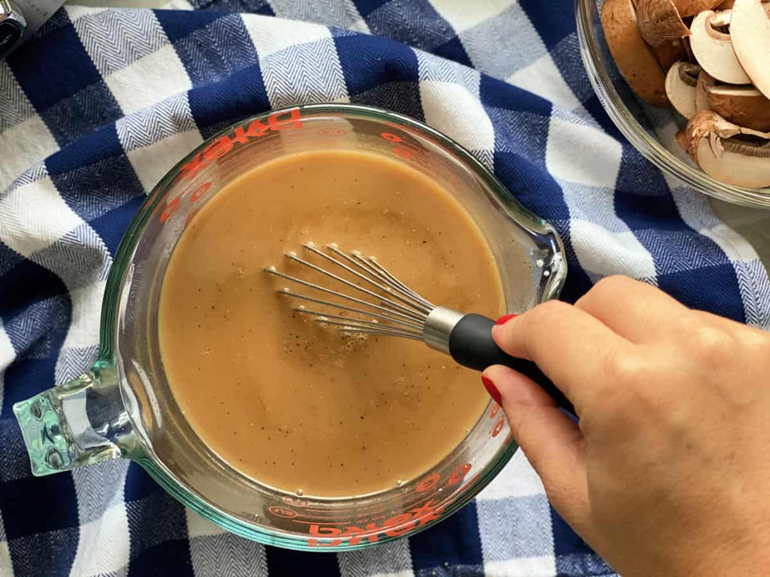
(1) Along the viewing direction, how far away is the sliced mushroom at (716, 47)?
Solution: around 463 millimeters
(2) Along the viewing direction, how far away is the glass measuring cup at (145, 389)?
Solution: around 456 millimeters
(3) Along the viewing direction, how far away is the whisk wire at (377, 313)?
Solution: around 445 millimeters
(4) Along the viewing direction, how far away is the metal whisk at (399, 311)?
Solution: around 437 millimeters
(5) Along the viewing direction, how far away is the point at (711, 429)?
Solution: around 360 millimeters
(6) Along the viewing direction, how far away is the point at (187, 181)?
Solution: around 451 millimeters
